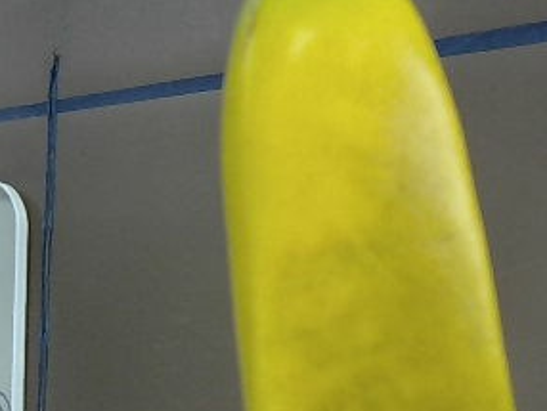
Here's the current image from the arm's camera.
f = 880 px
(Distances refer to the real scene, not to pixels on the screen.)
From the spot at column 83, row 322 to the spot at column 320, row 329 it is 20.7 in.
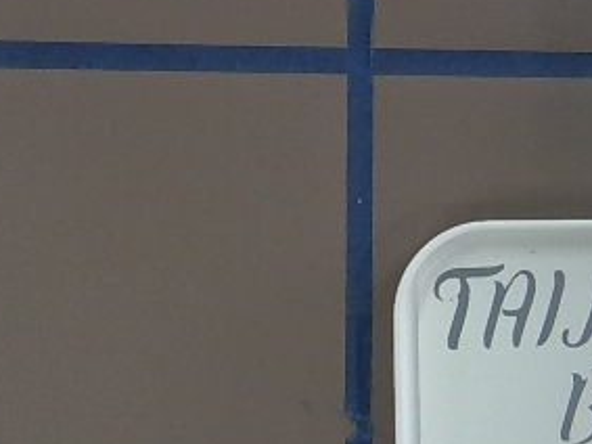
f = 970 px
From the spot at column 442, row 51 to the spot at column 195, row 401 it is 6.3 in.
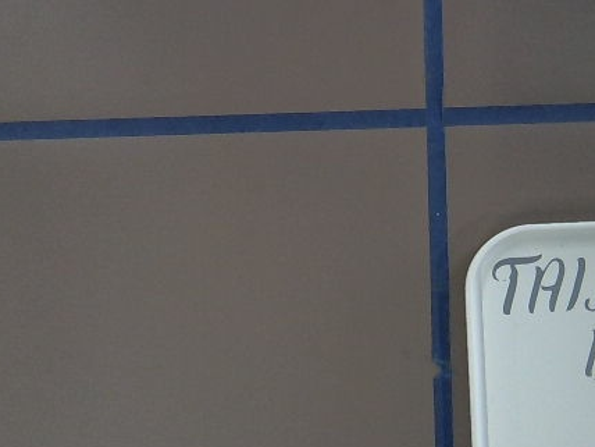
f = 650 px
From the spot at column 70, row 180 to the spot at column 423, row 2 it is 8.4 in.
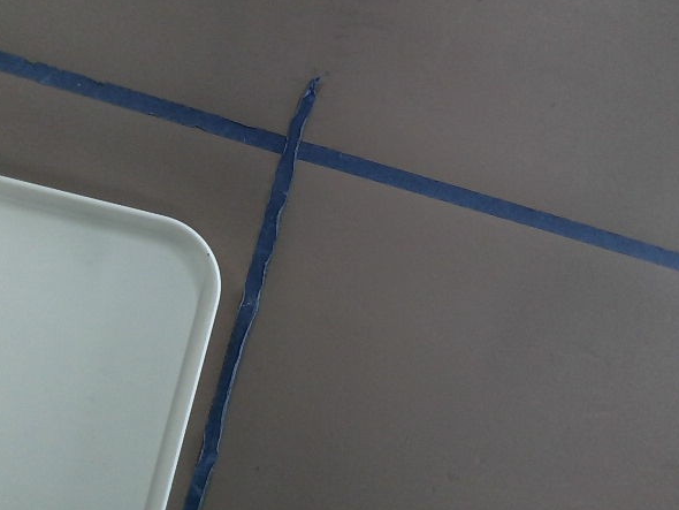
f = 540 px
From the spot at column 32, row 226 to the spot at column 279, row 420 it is 6.1 in.
